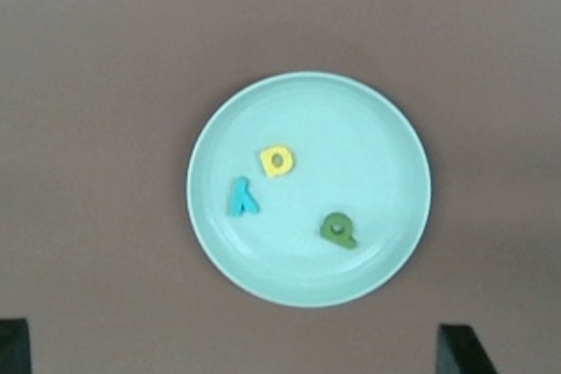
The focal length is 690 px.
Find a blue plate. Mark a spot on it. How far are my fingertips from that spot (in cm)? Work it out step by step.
Where the fingertips would meet: at (239, 339), depth ≈ 16.4 cm
Blue plate: at (358, 165), depth ≈ 57.9 cm
Ahead = object depth − fingertip depth = 57.9 − 16.4 = 41.5 cm
Right of the fingertips ≈ 7.2 cm
Down from the fingertips ≈ 0.6 cm
Distance = √(ahead² + right² + down²) = √(41.5² + 7.2² + 0.6²) = 42.1 cm
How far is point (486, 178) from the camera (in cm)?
57.9
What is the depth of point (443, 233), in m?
0.589
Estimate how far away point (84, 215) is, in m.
0.603
